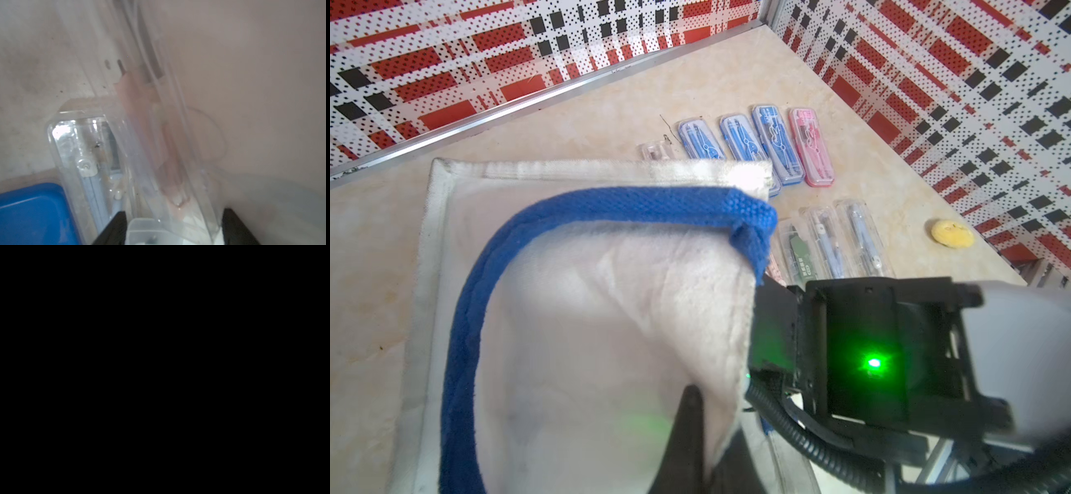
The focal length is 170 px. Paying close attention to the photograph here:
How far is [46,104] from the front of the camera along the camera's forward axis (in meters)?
0.109

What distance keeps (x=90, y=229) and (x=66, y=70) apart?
104 millimetres

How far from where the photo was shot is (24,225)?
12.1 cm

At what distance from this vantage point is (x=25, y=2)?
9.4 cm

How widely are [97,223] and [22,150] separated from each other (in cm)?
7.2

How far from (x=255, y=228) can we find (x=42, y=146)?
0.144 meters

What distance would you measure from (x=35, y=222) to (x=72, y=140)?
0.072 meters

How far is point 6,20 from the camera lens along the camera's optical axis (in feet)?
0.318

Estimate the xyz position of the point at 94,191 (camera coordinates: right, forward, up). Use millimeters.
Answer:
(-45, 108, -42)

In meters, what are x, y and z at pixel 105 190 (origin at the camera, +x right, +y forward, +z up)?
(-0.037, 0.107, -0.041)

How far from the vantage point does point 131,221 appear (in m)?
0.108

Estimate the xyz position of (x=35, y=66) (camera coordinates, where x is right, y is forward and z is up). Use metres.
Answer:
(-0.076, 0.103, 0.031)

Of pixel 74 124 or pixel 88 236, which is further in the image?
pixel 88 236

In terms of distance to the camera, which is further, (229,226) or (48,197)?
(48,197)

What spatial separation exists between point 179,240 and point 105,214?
0.188 feet

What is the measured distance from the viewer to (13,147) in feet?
0.392

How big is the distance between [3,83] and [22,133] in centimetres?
3.1

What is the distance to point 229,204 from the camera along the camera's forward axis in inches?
3.90

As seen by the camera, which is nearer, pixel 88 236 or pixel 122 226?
pixel 122 226

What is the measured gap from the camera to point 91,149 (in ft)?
0.326

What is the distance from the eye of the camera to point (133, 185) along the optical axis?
10.3 cm
